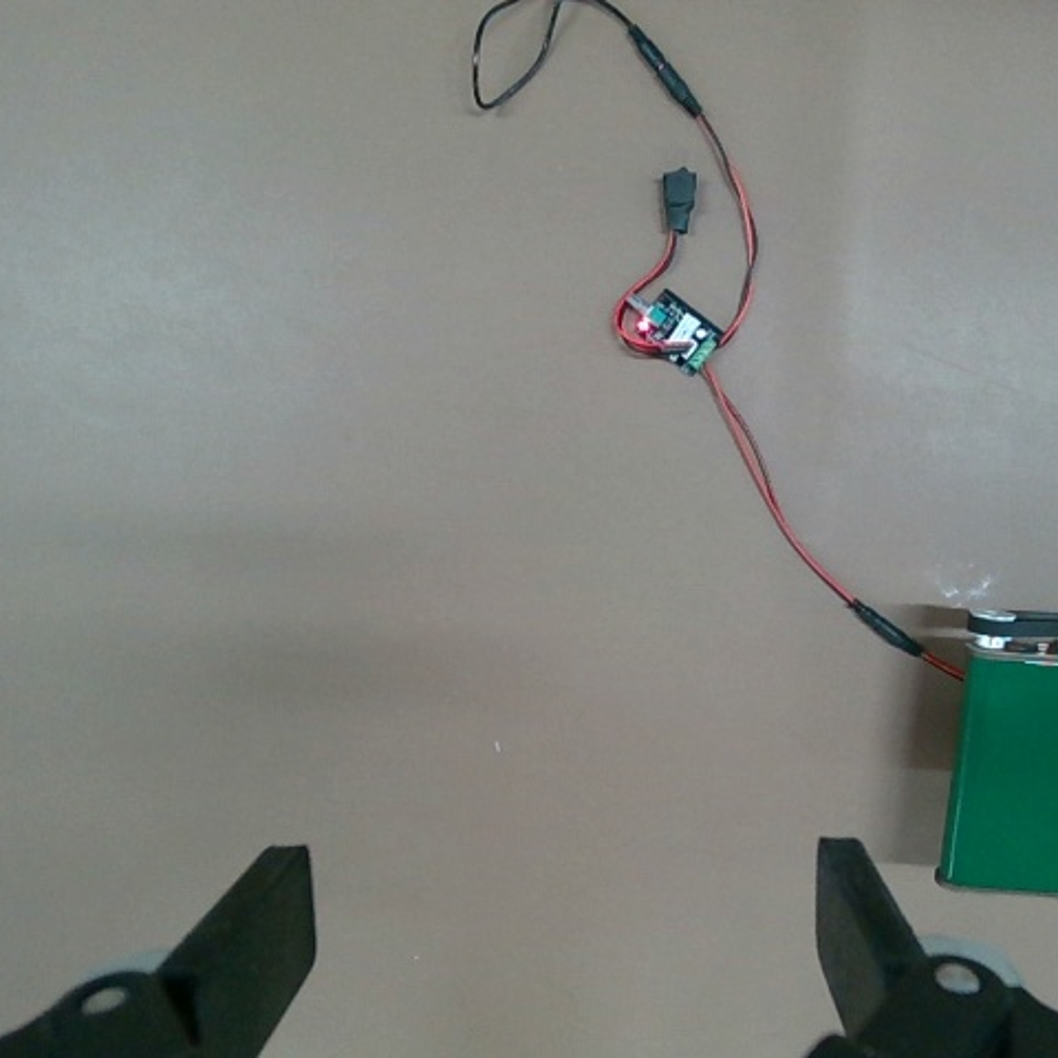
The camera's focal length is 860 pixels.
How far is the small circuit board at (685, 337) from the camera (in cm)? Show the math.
True span ≈ 5.1 cm
Endpoints: (647, 307), (709, 356)
Apparent span = √((709 - 647)² + (356 - 307)²) = 79 px
Depth = focal length × true span / apparent span = 860 × 5.1 / 79 = 55.5 cm
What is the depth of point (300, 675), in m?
0.59
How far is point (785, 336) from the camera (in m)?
0.56
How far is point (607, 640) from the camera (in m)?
0.59
